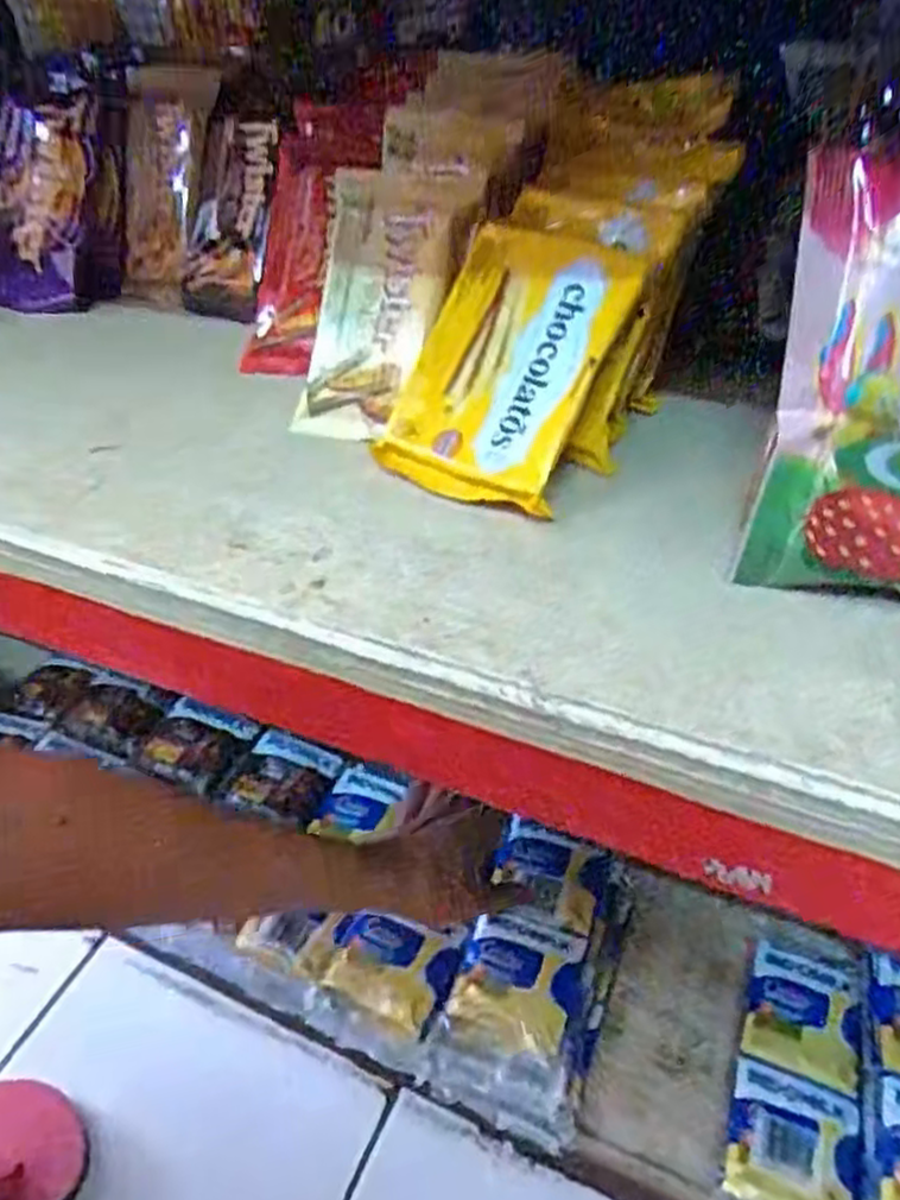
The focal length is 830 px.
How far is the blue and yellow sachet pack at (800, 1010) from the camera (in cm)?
58.1
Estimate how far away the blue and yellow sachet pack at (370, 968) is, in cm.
58.7
